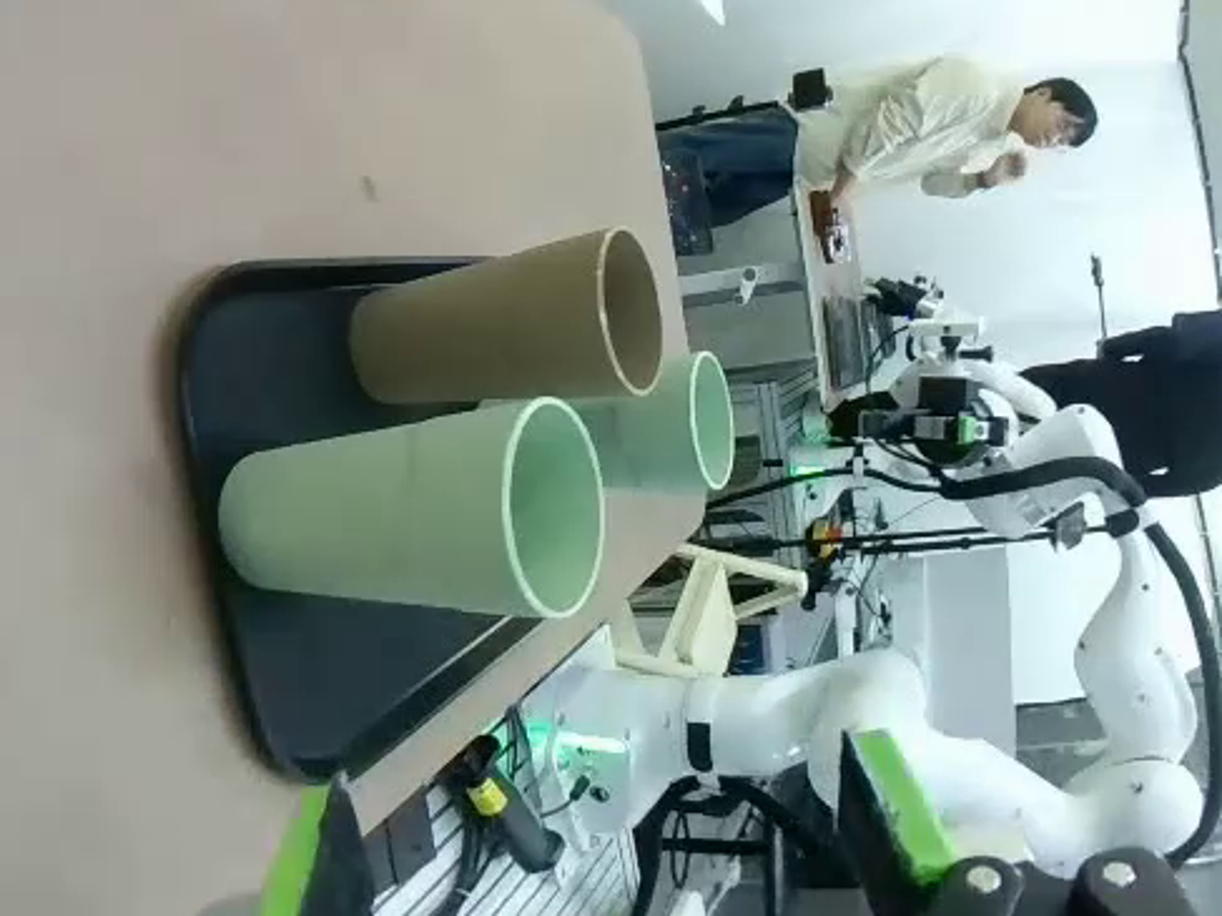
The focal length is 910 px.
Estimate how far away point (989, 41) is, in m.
2.791
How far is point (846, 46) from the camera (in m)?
2.899
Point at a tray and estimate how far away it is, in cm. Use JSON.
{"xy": [334, 673], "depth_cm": 44.6}
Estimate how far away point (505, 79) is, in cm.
70.2
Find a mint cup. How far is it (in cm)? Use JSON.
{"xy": [467, 510], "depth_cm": 30.9}
